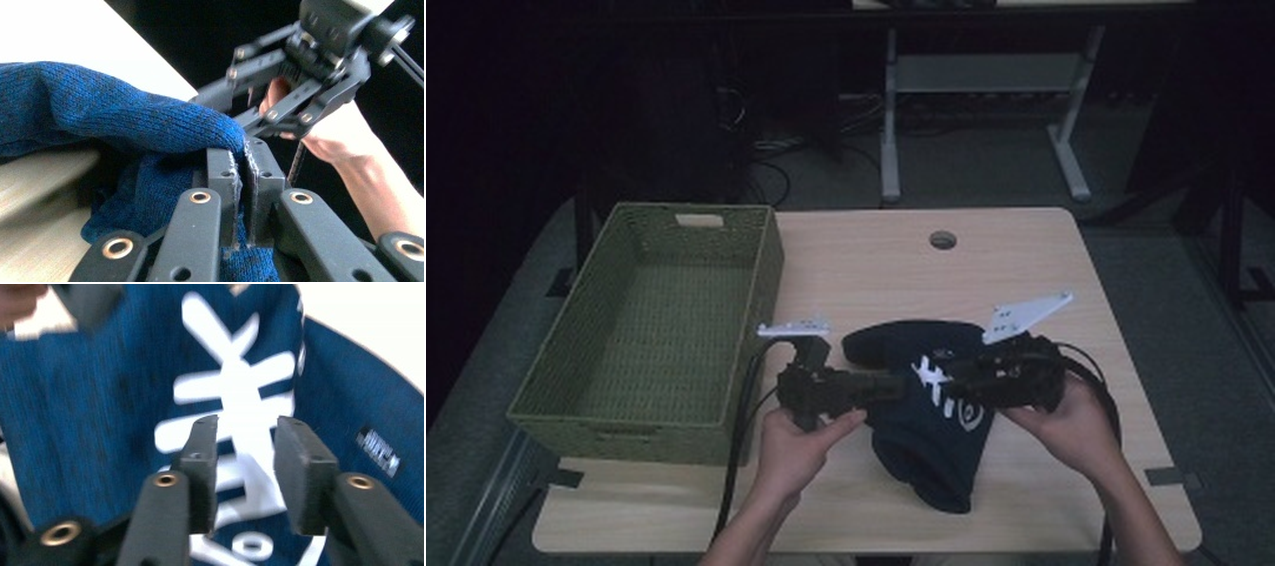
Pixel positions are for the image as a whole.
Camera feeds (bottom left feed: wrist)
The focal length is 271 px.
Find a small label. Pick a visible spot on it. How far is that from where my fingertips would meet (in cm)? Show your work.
Where the fingertips would meet: at (240, 432), depth ≈ 11.2 cm
Small label: at (379, 448), depth ≈ 19.7 cm
Forward = object depth - fingertip depth = 19.7 - 11.2 = 8.5 cm
Right of the fingertips ≈ 10.8 cm
Down from the fingertips ≈ 1.7 cm
Straight-line distance = sqrt(forward^2 + right^2 + down^2) = sqrt(8.5^2 + 10.8^2 + 1.7^2) = 13.8 cm
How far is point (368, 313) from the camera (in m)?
0.302
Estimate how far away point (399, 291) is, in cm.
31.4
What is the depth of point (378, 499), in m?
0.061
